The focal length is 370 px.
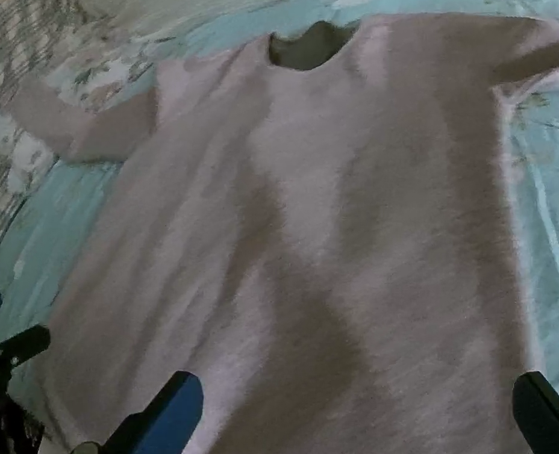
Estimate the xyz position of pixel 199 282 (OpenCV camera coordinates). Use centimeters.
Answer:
(-5.5, 3.5, 24.5)

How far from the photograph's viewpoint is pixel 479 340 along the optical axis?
0.147 metres

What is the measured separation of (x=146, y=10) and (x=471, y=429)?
87.8 centimetres

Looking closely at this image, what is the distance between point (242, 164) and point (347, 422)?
226 mm

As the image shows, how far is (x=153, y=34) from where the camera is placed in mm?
726

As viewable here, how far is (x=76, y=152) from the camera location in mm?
653

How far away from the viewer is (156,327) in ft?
0.790

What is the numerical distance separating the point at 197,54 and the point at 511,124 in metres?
0.571

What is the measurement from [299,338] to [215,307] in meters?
0.067

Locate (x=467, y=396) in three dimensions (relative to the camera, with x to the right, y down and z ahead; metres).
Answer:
(0.078, 0.072, 0.133)

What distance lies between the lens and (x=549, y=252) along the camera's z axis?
16.2 centimetres

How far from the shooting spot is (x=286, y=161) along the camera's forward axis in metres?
0.307

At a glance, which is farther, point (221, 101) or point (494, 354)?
point (221, 101)

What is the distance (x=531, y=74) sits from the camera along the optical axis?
0.852ft

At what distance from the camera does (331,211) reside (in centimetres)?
24.8

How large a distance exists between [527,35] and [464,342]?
0.321 metres

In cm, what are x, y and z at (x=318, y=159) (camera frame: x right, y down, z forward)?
(3.0, -5.6, 30.2)

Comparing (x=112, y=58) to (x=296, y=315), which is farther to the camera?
(x=112, y=58)

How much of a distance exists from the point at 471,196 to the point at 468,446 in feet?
0.488

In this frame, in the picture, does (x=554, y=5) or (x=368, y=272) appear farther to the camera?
(x=554, y=5)

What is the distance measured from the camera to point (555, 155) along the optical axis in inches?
8.14

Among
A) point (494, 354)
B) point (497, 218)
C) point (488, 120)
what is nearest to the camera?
point (494, 354)

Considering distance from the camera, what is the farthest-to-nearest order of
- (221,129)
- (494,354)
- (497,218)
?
(221,129)
(497,218)
(494,354)
